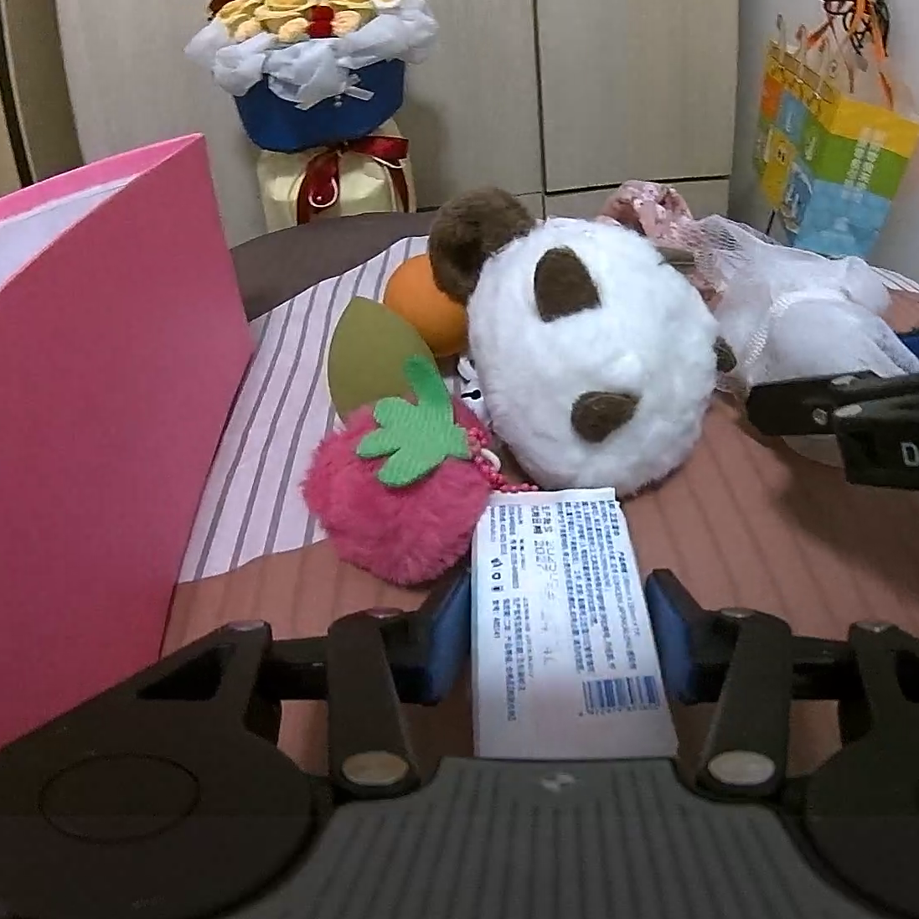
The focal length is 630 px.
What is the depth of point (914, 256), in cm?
62.4
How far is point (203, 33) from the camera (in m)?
0.468
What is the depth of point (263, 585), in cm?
17.0
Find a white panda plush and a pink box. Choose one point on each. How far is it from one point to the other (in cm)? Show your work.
White panda plush: at (596, 349), depth: about 16.1 cm
Pink box: at (65, 346), depth: about 11.8 cm
Difference in the image plane: about 13.1 cm
Depth difference = 16.1 - 11.8 = 4.3 cm
Straight-line distance = sqrt(difference in the image plane^2 + depth difference^2) = sqrt(13.1^2 + 4.3^2) = 13.8 cm
